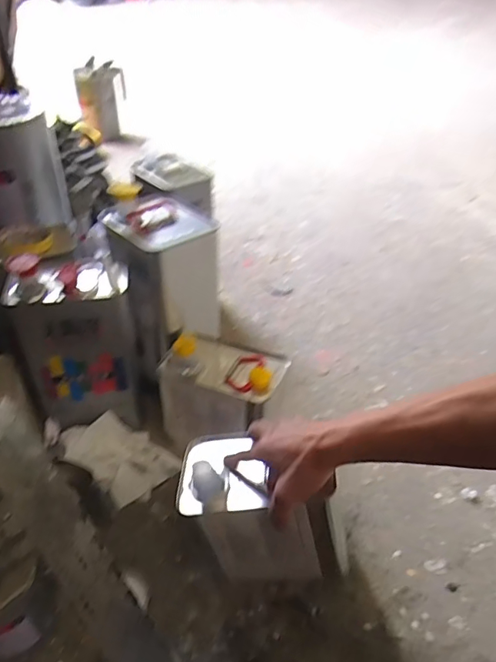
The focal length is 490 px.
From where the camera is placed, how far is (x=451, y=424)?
15.67 inches

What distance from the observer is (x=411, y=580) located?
615 millimetres

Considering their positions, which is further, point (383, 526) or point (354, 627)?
point (383, 526)

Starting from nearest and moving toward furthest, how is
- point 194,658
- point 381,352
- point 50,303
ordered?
point 194,658
point 50,303
point 381,352

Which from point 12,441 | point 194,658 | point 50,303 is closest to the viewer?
point 12,441

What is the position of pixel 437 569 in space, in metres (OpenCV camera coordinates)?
(0.256, 0.323, 0.632)

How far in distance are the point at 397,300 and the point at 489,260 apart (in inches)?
12.12

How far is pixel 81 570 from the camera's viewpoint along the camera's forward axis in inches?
9.52

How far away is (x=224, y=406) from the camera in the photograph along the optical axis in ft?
2.412

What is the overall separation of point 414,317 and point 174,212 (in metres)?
0.598

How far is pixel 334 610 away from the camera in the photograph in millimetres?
567

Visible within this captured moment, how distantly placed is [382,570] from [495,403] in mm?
360

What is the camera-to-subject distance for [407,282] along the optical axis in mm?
1261

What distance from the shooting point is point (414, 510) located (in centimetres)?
71.3

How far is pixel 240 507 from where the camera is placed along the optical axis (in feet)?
1.689

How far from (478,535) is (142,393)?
1.802 ft

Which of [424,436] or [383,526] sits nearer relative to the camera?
[424,436]

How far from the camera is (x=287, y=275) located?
1.253 metres

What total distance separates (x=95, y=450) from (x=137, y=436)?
82 mm

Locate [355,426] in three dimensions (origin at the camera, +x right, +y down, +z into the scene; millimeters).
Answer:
(94, 89, 443)

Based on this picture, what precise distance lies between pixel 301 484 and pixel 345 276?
83.5cm

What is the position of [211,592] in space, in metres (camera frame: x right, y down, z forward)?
(-0.046, 0.338, 0.574)

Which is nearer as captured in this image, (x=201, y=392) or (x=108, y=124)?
(x=201, y=392)
